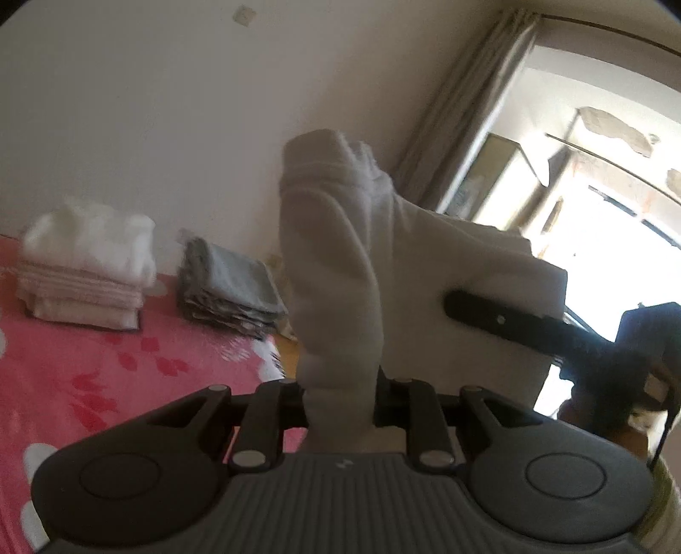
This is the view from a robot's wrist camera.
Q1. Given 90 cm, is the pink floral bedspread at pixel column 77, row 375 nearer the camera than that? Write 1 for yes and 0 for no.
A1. 1

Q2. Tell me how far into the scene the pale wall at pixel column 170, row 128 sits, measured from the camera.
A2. About 112.2 cm.

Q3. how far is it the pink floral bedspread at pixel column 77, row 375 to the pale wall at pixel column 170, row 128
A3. About 116.5 cm.

